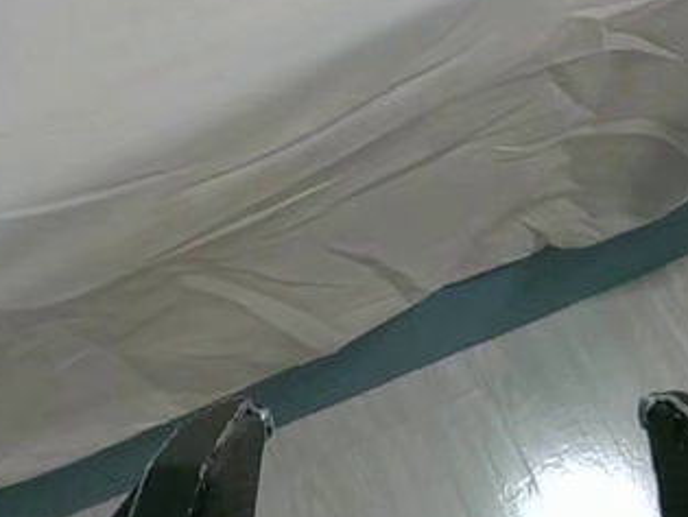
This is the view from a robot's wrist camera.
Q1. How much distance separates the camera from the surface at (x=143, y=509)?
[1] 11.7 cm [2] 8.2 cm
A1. 2

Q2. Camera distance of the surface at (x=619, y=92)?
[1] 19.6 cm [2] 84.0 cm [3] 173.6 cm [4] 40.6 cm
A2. 4

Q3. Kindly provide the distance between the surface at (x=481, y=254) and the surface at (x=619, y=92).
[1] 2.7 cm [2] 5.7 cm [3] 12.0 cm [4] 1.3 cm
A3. 3

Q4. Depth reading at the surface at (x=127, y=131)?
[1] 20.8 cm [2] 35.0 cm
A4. 2

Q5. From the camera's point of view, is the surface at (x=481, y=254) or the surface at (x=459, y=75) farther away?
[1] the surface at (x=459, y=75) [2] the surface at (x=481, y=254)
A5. 2

